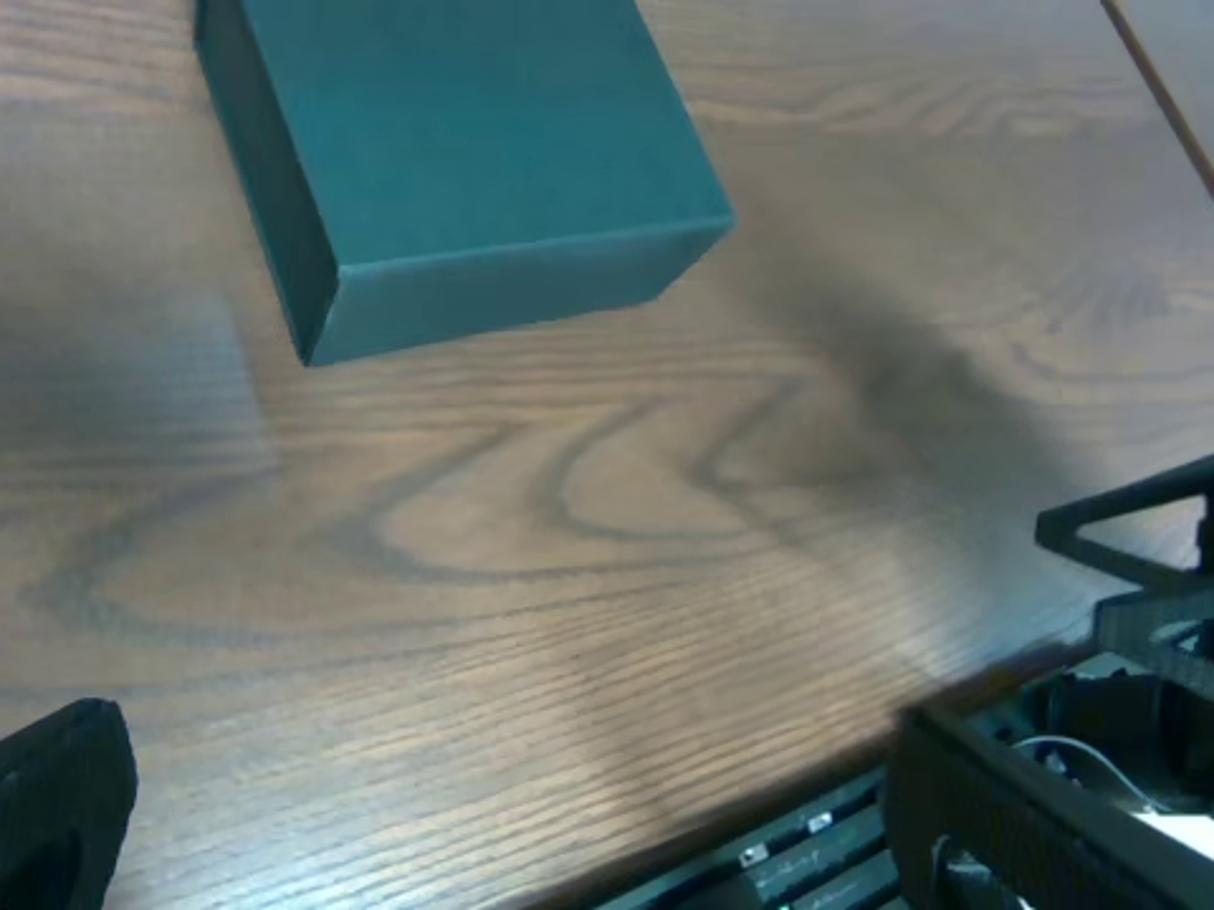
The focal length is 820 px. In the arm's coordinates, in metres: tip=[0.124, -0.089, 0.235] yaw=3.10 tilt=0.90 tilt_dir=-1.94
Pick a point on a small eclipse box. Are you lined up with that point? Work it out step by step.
Small eclipse box: at (481, 188)
Where the gripper would land, going straight down: (241, 769)
Error right in the picture ≈ 0.057 m
Error up in the picture ≈ 0.223 m
Picture right, in the arm's axes = (cos(yaw), sin(yaw)) = (cos(3.10), sin(3.10)) = (-0.999, 0.042)
Picture up, in the arm's axes = (-sin(yaw), cos(yaw)) = (-0.042, -0.999)
Move = error right × picture right + error up × picture up = 0.057 × (-0.999, 0.042) + 0.223 × (-0.042, -0.999) = (-0.066, -0.220) m
Target = tip + move = (0.124, -0.089) + (-0.066, -0.220) = (0.058, -0.309) m
Distance to move = √((-0.066)² + (-0.220)²) = 0.230 m
Lined up (within 0.02 m)? 0.230 ≥ 0.02, so no
